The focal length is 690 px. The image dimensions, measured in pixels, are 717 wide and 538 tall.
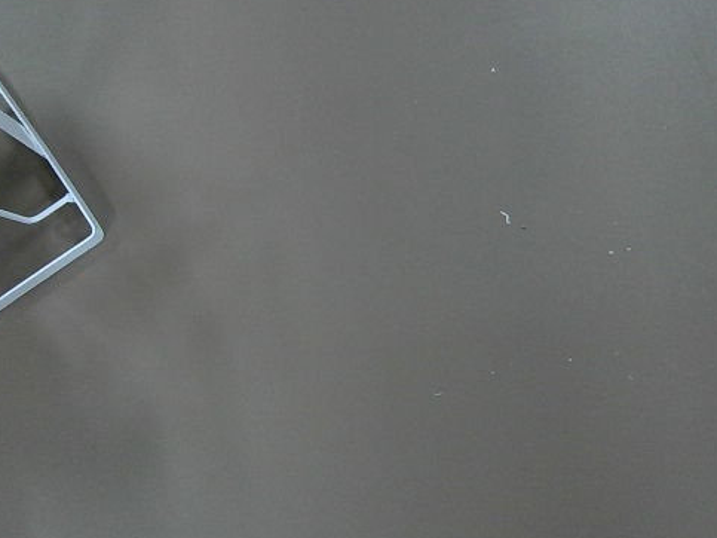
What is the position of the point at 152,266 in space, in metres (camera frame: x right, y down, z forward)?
(-0.115, -0.001, 0.381)

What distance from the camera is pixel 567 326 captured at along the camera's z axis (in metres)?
0.386

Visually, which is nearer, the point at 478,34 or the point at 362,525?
the point at 362,525

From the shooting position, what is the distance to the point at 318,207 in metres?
0.389

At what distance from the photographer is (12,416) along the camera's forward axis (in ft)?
1.205

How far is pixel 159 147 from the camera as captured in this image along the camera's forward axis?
0.389m

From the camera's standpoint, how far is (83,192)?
1.260ft

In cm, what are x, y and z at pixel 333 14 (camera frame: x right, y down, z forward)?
(-1.5, -15.1, 40.3)

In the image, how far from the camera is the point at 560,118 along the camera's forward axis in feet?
1.315

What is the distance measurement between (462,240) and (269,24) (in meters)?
0.169

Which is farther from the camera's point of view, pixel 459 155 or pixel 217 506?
pixel 459 155

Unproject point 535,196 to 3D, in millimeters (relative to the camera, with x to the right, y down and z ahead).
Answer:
(100, -41, 395)

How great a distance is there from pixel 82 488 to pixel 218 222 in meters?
0.160

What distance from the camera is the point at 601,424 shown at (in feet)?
1.248

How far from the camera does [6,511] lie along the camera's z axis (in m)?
0.361

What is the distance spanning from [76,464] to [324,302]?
15.8cm

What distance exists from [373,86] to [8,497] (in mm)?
301

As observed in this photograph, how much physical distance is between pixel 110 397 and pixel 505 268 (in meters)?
0.228

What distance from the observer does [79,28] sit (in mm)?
396

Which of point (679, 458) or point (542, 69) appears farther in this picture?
point (542, 69)

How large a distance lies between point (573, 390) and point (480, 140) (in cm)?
14.7
